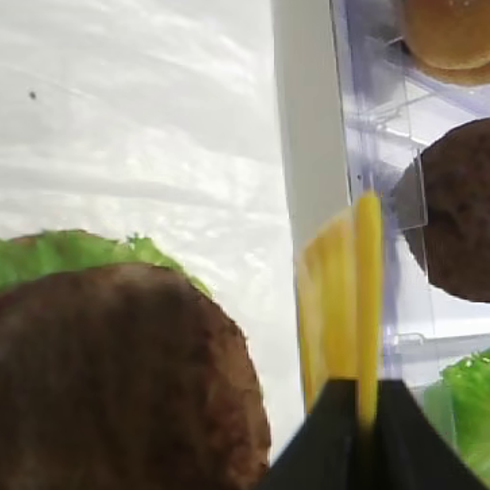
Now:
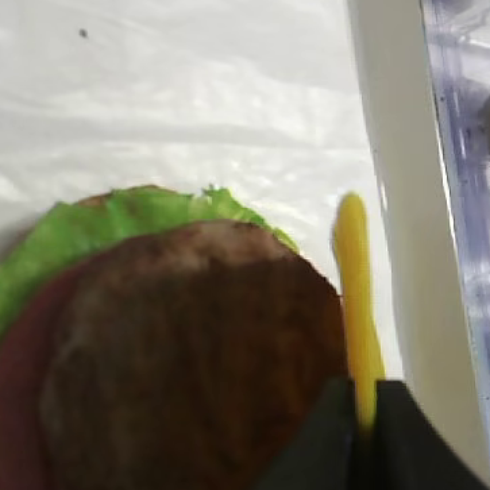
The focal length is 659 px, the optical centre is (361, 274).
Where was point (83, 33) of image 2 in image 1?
[32, 94]
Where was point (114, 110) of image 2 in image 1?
[52, 162]
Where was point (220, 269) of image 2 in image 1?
[134, 305]
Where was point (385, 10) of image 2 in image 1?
[309, 97]
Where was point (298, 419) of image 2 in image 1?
[196, 446]
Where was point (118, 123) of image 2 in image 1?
[55, 174]
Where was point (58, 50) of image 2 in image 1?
[7, 107]
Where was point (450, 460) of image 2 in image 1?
on the gripper
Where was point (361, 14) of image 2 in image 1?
[288, 98]
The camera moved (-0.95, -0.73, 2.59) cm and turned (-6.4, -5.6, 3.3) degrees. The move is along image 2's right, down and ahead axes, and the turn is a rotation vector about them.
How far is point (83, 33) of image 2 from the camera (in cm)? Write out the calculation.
Same point in image 1: (32, 94)
Lens distortion: small
With the camera's turn undone = (32, 94) rotated by (6.4, 5.6, -3.3) degrees = (87, 40)
Parallax in y = 40 - 33 = 7 px, too small to triangulate
Depth by eye ~ 17.8 cm
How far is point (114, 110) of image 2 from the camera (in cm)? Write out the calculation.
Same point in image 1: (52, 162)
Lens distortion: small
With the camera's turn undone = (52, 162) rotated by (6.4, 5.6, -3.3) degrees = (113, 107)
Parallax in y = 107 - 110 = -3 px, too small to triangulate
Depth by eye ~ 18.1 cm
